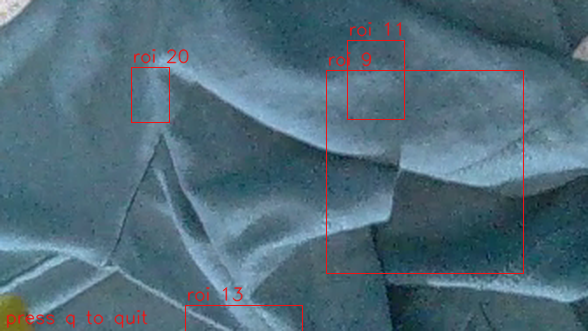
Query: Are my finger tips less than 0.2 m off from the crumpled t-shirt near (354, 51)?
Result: Yep.
